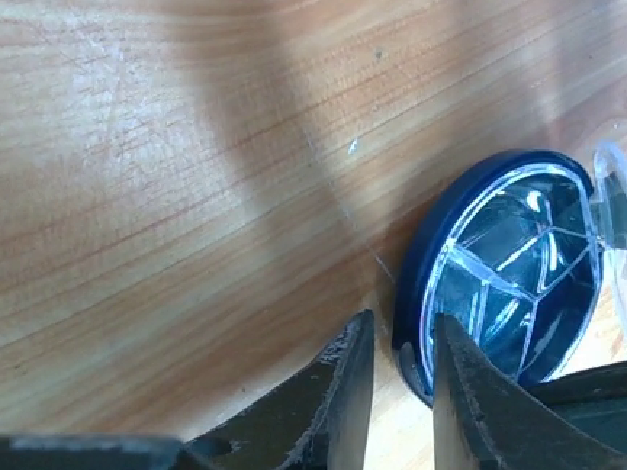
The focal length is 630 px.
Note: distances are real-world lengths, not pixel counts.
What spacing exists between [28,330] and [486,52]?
11.6 centimetres

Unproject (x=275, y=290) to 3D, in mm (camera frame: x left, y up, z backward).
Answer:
(8, -12, -134)

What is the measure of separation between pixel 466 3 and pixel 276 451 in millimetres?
113

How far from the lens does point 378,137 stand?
139 millimetres

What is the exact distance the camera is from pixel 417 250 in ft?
0.477

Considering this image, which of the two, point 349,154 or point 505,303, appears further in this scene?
point 505,303

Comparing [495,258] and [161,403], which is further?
[495,258]

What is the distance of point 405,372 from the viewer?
0.155 meters

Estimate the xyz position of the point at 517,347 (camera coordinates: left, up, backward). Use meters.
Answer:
(-0.056, -0.031, -0.166)

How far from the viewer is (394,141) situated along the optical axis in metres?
0.142

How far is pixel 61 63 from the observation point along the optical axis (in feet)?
0.327

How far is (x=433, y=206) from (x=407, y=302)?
25 millimetres

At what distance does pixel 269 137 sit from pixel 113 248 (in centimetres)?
3.5

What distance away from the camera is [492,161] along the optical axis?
0.502 feet

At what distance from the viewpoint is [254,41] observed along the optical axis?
0.116 meters

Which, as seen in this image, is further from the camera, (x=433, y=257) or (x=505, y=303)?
(x=505, y=303)

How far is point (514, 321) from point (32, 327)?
0.378 feet

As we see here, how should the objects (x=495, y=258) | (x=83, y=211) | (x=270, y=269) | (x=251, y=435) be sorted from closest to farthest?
(x=251, y=435)
(x=83, y=211)
(x=270, y=269)
(x=495, y=258)

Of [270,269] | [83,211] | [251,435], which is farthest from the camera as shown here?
[270,269]

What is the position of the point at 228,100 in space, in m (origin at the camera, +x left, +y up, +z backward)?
(0.015, 0.024, -0.117)

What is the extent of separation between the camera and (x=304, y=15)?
0.396 ft

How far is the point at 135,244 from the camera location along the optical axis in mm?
114

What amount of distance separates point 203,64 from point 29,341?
5.4 cm
